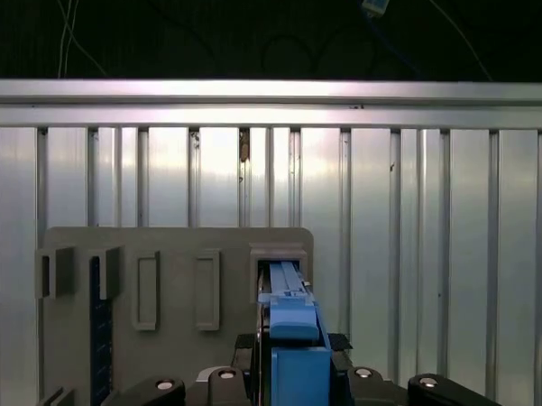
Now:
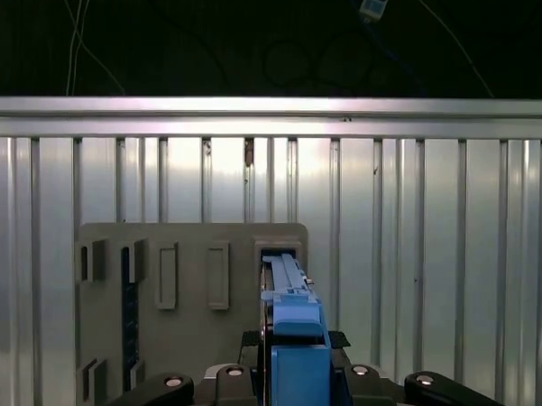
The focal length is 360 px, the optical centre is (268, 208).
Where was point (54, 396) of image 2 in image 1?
out of view
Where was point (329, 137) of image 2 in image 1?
[338, 127]
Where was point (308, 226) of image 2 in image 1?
[314, 232]
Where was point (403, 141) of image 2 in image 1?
[425, 131]
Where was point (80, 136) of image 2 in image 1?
[45, 126]
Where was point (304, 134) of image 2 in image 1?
[309, 124]
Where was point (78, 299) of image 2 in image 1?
[43, 318]
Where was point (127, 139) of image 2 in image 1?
[101, 129]
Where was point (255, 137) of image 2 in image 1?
[251, 127]
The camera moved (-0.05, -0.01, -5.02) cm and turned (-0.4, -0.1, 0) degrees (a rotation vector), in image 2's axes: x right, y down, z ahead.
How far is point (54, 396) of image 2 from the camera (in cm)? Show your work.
Same point in image 1: out of view, so can't triangulate
Estimated depth ≈ 33.5 cm
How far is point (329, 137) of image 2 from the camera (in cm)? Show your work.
Same point in image 1: (338, 127)
Lens distortion: small
Corrected for the turn = (338, 127) rotated by (0.4, 0.1, 0) degrees = (339, 124)
Parallax in y = 124 - 137 = -13 px
Pixels from centre = 124 - 208 = -84 px
Depth = (focal length · move down - pixels from centre · move ahead) / parallax = (360 · (-0.01) - (-84) · (-5.02)) / (-13) = (-3.6 - 421.68) / (-13) = -425.28 / (-13) = 32.7 cm
